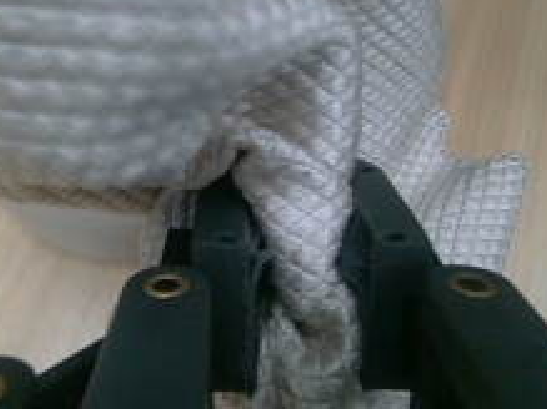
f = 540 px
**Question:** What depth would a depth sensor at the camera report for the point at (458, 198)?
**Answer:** It's 11.6 centimeters away.

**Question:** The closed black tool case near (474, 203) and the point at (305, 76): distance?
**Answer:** This image doesn't seem to have a closed black tool case in it.

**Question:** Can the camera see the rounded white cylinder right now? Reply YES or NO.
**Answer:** YES.

